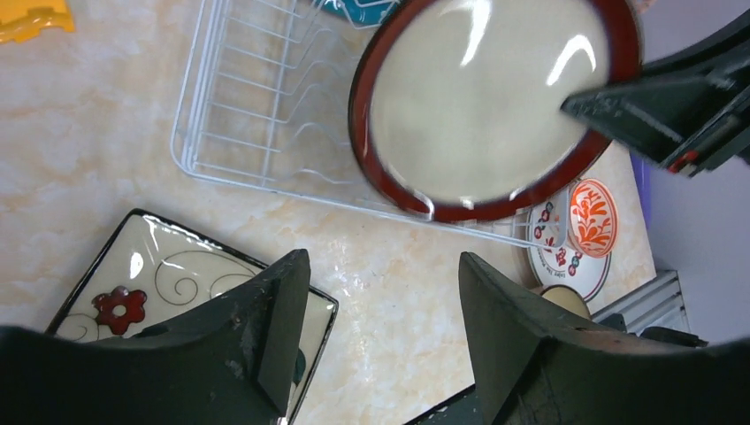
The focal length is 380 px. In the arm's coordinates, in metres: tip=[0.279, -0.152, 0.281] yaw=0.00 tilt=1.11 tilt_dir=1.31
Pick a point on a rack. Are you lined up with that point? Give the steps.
Rack: at (258, 132)
Where the gripper would land if it went straight down: (256, 271)
Error right in the picture ≈ -0.007 m
Error up in the picture ≈ 0.142 m
Picture right, in the arm's axes = (cos(yaw), sin(yaw)) = (cos(0.00), sin(0.00)) = (1.000, 0.000)
Picture up, in the arm's axes = (-sin(yaw), cos(yaw)) = (0.000, 1.000)
Move = error right × picture right + error up × picture up = -0.007 × (1.000, 0.000) + 0.142 × (0.000, 1.000) = (-0.007, 0.142) m
New position = tip + move = (0.279, -0.152) + (-0.007, 0.142) = (0.272, -0.010) m
Length of the move = √((-0.007)² + 0.142²) = 0.142 m
Lined up (within 0.02 m)? 0.142 ≥ 0.02, so no
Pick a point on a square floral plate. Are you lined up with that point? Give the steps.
Square floral plate: at (163, 269)
Where the gripper would land if it went straight down: (256, 271)
Error right in the picture ≈ -0.081 m
Error up in the picture ≈ 0.000 m
Picture right, in the arm's axes = (cos(yaw), sin(yaw)) = (cos(0.00), sin(0.00)) = (1.000, 0.000)
Picture up, in the arm's axes = (-sin(yaw), cos(yaw)) = (0.000, 1.000)
Move = error right × picture right + error up × picture up = -0.081 × (1.000, 0.000) + 0.000 × (0.000, 1.000) = (-0.081, 0.000) m
New position = tip + move = (0.279, -0.152) + (-0.081, 0.000) = (0.198, -0.152) m
Length of the move = √((-0.081)² + 0.000²) = 0.081 m
Lined up (within 0.02 m)? 0.081 ≥ 0.02, so no
